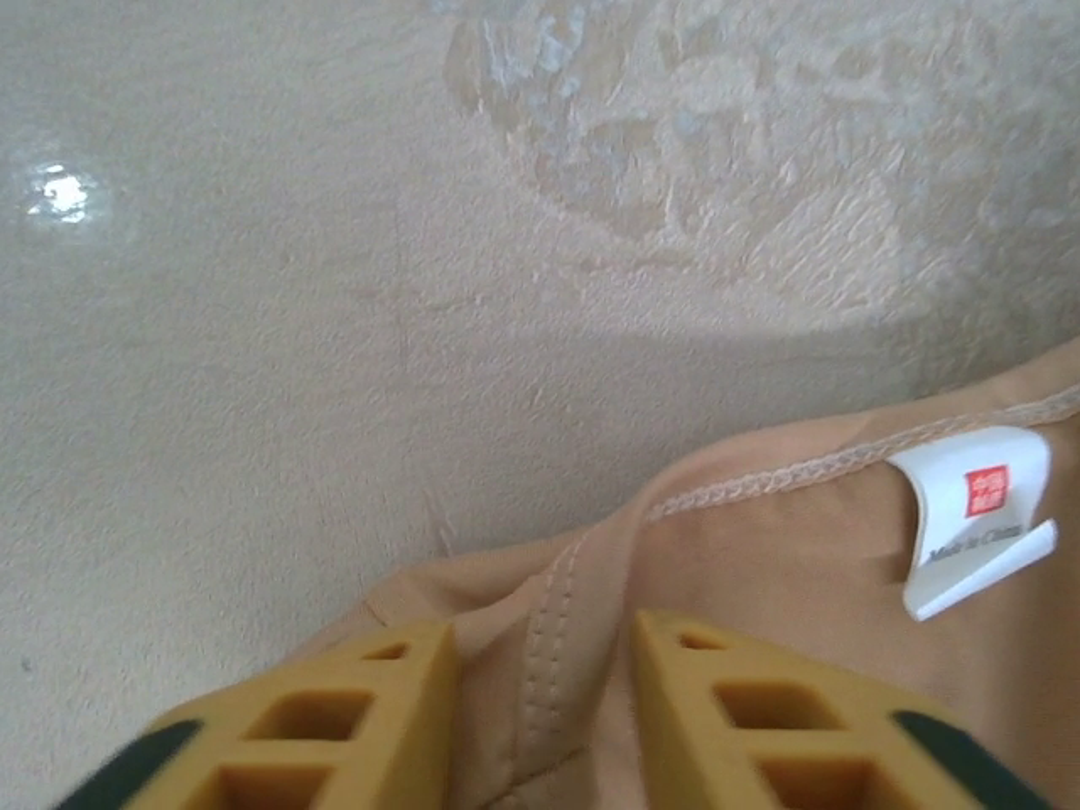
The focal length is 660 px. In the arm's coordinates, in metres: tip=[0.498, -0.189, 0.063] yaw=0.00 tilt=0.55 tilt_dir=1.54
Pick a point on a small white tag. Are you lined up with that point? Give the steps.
Small white tag: pixel (971, 523)
Where the gripper would land: (538, 640)
Error right in the image: about 0.070 m
Error up in the image: about 0.016 m
Image right, in the arm's axes = (cos(yaw), sin(yaw)) = (cos(0.00), sin(0.00)) = (1.000, 0.000)
Image up, in the arm's axes = (-sin(yaw), cos(yaw)) = (0.000, 1.000)
Move = error right * image right + error up * image up = 0.070 * (1.000, 0.000) + 0.016 * (0.000, 1.000) = (0.070, 0.016) m
New position = tip + move = (0.498, -0.189) + (0.070, 0.016) = (0.568, -0.173) m
Distance to move = sqrt(0.070^2 + 0.016^2) = 0.072 m
Lined up (within 0.02 m)? 0.072 >= 0.02, so no
